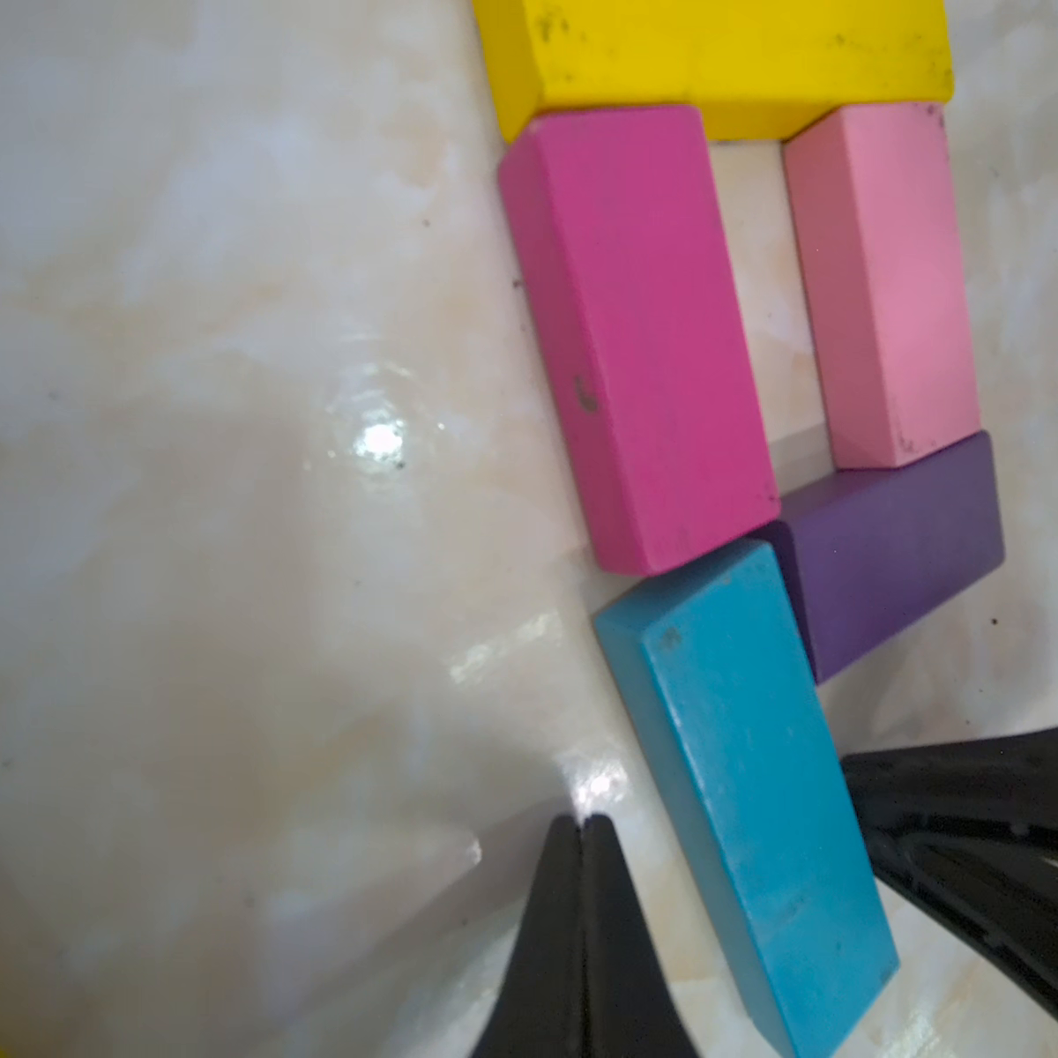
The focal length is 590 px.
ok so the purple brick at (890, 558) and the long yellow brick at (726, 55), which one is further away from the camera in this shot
The purple brick.
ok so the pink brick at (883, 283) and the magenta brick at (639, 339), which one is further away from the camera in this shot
The pink brick.
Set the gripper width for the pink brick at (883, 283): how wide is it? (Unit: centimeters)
3.1 cm.
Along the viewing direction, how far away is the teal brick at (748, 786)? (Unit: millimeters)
93 mm.
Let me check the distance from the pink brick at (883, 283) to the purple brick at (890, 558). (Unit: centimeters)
4.6 cm.
